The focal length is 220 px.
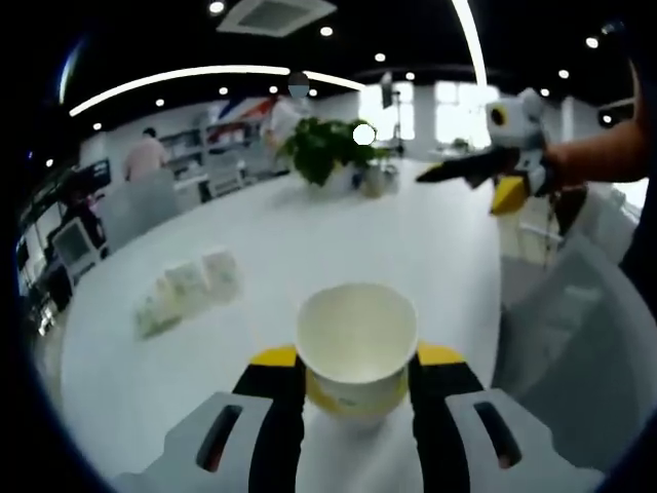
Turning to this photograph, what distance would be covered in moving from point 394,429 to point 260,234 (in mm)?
497

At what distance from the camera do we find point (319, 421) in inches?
6.05

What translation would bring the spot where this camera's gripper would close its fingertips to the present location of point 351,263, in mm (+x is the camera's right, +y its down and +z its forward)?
(5, -31, 258)

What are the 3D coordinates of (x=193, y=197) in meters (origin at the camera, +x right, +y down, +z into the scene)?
(-1.924, -0.673, 2.114)

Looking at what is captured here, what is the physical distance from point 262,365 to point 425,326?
0.217 m

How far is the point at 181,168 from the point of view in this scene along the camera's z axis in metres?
3.401

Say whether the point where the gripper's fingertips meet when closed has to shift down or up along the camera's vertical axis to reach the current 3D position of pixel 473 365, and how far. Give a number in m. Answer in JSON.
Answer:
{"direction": "down", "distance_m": 0.074}

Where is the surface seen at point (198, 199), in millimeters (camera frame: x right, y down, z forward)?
(-1874, -652, 2169)

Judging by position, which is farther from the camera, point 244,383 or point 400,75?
point 400,75

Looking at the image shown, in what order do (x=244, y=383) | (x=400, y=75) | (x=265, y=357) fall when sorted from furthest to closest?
(x=400, y=75) > (x=265, y=357) > (x=244, y=383)

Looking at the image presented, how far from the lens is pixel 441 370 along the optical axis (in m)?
0.072

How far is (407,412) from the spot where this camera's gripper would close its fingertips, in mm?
116

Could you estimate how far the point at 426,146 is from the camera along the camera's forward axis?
4.811 metres

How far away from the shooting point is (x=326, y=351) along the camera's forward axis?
8.6 centimetres

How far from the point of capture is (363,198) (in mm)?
714

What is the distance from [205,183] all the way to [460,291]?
287.3 centimetres

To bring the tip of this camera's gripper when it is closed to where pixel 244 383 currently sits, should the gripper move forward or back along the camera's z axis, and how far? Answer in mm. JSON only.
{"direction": "back", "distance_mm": 56}

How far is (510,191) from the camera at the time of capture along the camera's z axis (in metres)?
0.150

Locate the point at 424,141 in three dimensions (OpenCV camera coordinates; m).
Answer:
(1.875, -2.806, 4.780)

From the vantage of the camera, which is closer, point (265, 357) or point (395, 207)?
point (265, 357)

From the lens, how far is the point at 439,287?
31.1 cm

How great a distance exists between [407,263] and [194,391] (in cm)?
37.3

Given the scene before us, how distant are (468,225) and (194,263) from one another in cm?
59.2

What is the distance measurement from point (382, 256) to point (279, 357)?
0.323 metres

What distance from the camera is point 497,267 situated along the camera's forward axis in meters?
0.338

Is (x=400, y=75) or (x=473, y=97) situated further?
(x=400, y=75)

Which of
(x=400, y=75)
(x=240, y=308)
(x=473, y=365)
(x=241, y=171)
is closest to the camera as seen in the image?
(x=473, y=365)
